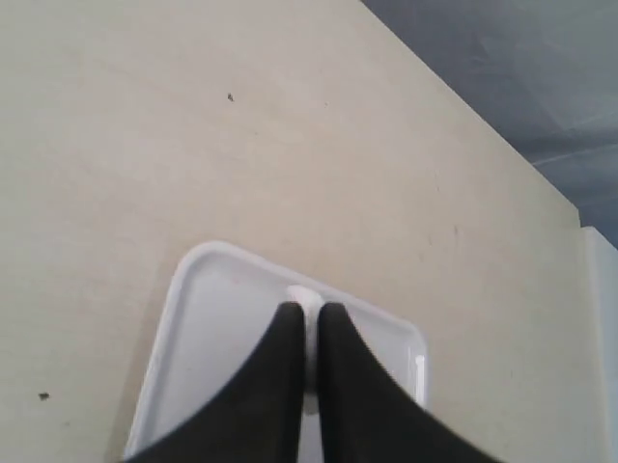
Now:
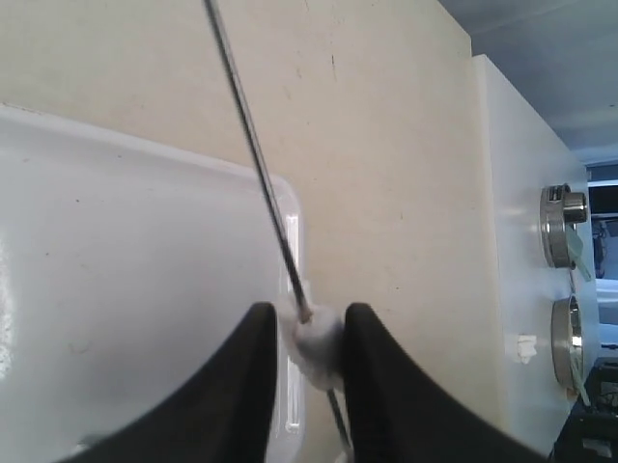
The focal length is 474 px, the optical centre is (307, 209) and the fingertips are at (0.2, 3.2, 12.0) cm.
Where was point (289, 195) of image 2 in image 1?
[418, 339]
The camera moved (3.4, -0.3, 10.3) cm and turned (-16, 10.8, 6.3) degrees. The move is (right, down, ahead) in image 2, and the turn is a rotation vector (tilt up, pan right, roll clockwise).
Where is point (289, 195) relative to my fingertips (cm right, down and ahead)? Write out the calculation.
Same point in image 1: (418, 339)
Lens distortion: small
With the camera's turn undone = (418, 339) rotated by (16, -10.8, -6.3) degrees = (330, 195)
Disparity in x = 330 − 289 = 41 px
Pixels from centre = 330 − 307 = 23 px
Depth = (focal length × move right − pixels from centre × move ahead) ÷ disparity = (474 × 3.4 − 23 × 10.3) ÷ 41 = (1611.6 − 236.9) ÷ 41 = 1374.7 ÷ 41 = 33.5 cm
Right of the camera = (x − centre x) × depth ÷ focal length = (289 − 307) × 33.5 ÷ 474 = -1.3 cm
Down from the camera = (y − centre y) × depth ÷ focal length = (195 − 209) × 33.5 ÷ 474 = -1.0 cm
From the fingertips = (right, down, depth) − fingertips = (-1.3, -1.0, 33.5) − (0.2, 3.2, 12.0) = (-1.5, -4.2, 21.5) cm
Would closing now pinch that exact spot? no
